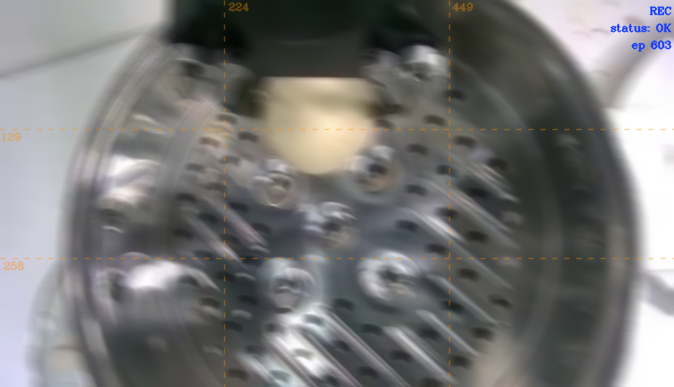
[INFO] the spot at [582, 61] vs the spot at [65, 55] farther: The spot at [65, 55]
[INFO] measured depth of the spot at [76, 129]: 19 in
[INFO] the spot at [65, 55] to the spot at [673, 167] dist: 29 in
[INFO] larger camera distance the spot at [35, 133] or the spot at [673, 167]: The spot at [35, 133]
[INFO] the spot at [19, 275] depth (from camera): 19 in
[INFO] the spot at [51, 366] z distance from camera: 18 in
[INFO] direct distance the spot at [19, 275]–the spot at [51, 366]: 5 in
